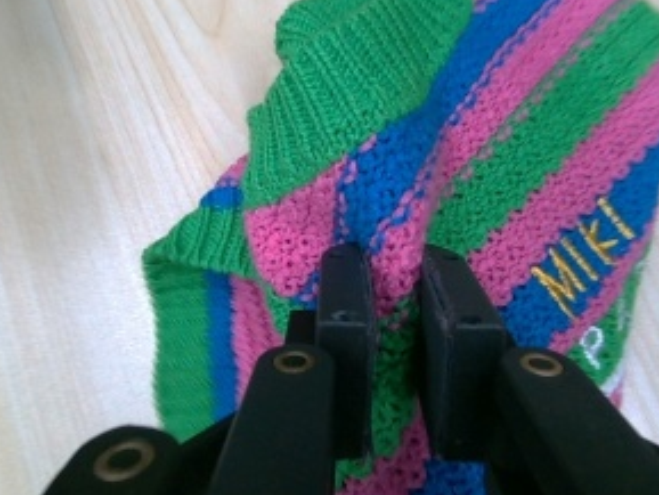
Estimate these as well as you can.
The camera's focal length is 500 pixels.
1. Tell me how far into the scene the knit at [393, 315] sits, measured from the camera. In mm, please. No need to be exact.
90
2. is the spot at [233, 242] nearer to camera compared to the spot at [343, 83]
No.
3. Tell me whether the spot at [327, 30] is closer to the camera than the spot at [566, 122].
Yes.
4. What is the distance between the camera and the spot at [395, 407]? In mm, please. No need to be exact.
88
5. What depth does the camera see the spot at [511, 277] at? In mm, please. No need to be exact.
117
6. please estimate depth for the spot at [502, 480]
In mm, please. No need to be exact.
66
